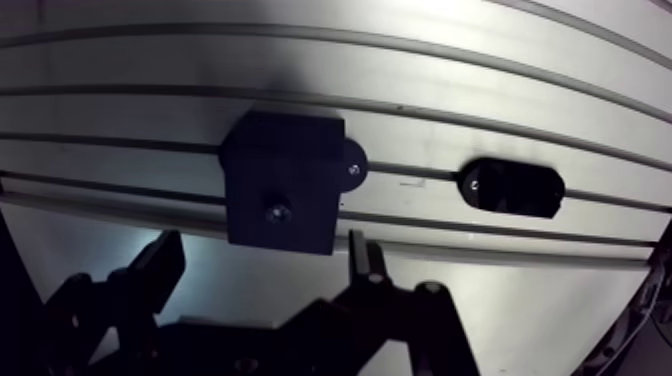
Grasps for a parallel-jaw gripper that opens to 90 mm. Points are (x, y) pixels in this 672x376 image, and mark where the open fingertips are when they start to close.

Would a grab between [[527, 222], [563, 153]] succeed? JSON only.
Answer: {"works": true}

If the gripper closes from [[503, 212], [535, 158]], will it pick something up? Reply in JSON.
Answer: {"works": true}

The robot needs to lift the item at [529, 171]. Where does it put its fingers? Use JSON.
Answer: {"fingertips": [[511, 217], [521, 152]]}

